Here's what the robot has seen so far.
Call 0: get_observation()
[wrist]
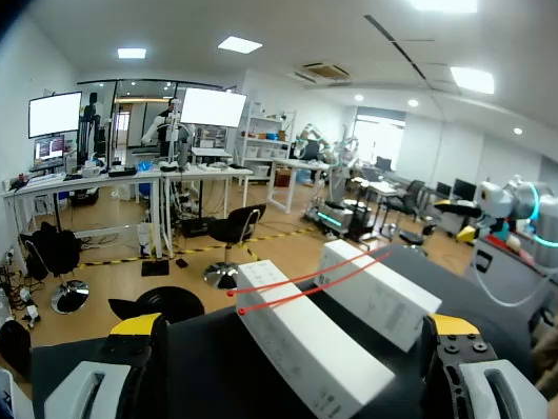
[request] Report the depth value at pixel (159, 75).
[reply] 4.18m.
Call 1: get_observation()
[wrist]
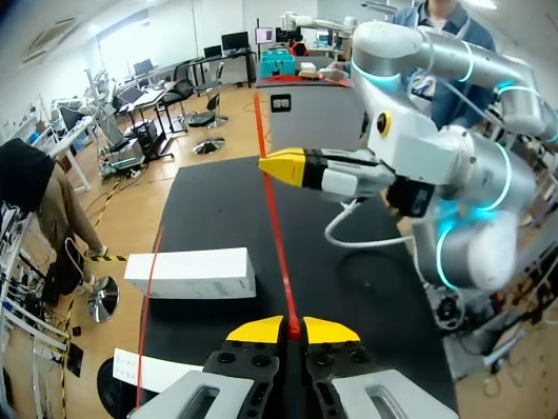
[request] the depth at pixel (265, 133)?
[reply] 2.60m.
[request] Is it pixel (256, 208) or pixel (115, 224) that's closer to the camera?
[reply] Pixel (256, 208).
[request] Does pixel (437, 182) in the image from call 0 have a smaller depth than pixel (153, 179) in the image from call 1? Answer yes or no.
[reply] No.
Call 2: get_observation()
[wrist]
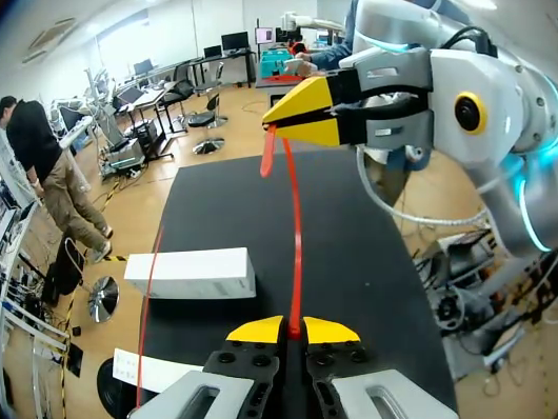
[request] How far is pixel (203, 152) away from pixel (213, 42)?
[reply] 3.27m.
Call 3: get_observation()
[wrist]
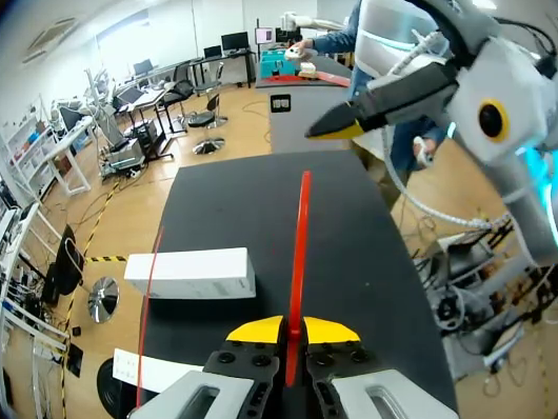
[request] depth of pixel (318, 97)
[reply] 1.55m.
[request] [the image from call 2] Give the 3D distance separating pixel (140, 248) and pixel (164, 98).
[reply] 1.96m.
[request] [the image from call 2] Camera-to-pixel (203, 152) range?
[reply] 2.42m.
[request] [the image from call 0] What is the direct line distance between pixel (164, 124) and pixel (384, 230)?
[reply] 3.53m.
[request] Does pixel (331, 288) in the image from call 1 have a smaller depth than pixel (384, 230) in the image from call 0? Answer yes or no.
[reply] Yes.
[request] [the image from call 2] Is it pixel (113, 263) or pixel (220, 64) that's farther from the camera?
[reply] Pixel (220, 64).
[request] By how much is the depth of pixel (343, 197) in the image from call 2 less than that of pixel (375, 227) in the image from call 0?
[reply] 2.67m.
